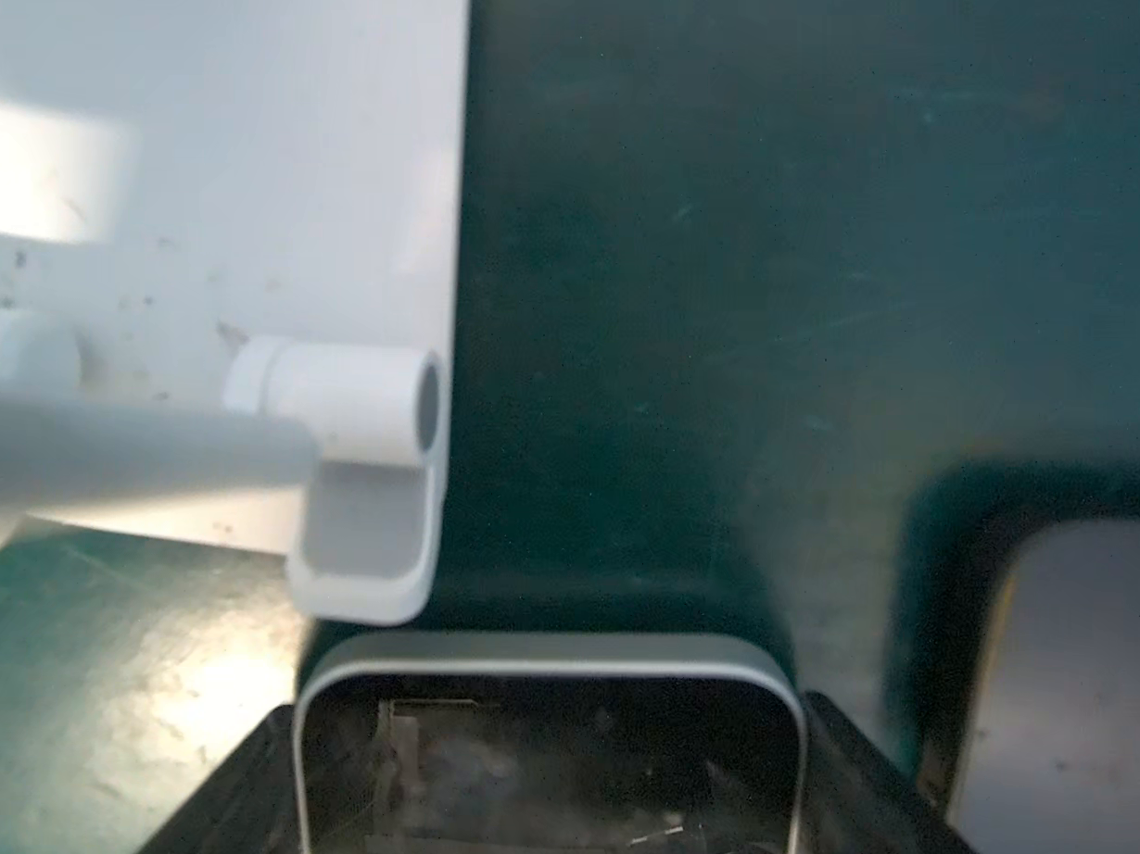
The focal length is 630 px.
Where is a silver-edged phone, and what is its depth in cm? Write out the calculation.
Position in the image: (545, 828)
Endpoints: (297, 804), (804, 804)
Span in pixels = 804 - 297 = 507 px
Actual span ≈ 7.0 cm
Distance from the camera = focal length × actual span / span in pixels = 630 × 7.0 / 507 = 8.7 cm
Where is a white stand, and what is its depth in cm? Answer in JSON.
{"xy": [199, 155], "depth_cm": 7.5}
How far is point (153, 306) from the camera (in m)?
0.078
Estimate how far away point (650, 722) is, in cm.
8.3
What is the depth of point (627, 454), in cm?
9.0
